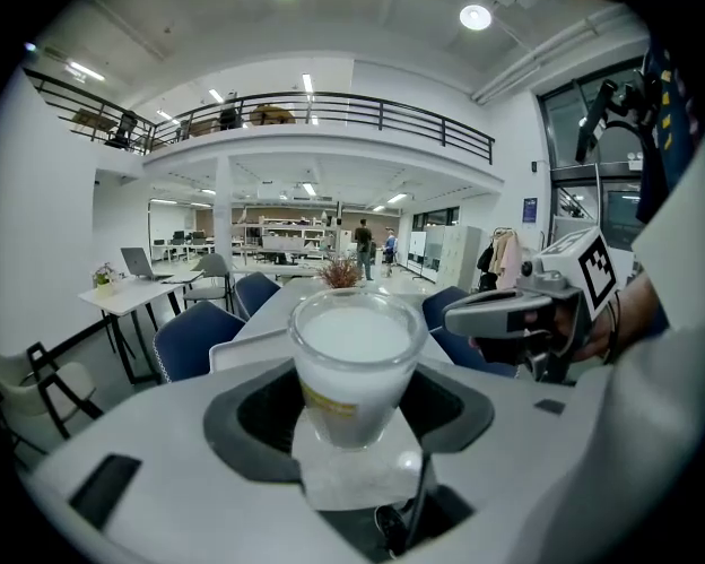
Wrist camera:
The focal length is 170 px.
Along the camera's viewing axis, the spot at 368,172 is 3.50 m out.
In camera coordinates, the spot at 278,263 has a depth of 4.14 m.
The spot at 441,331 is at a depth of 0.63 m.
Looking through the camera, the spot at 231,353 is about 0.39 m away.
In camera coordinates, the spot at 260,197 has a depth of 2.39 m.
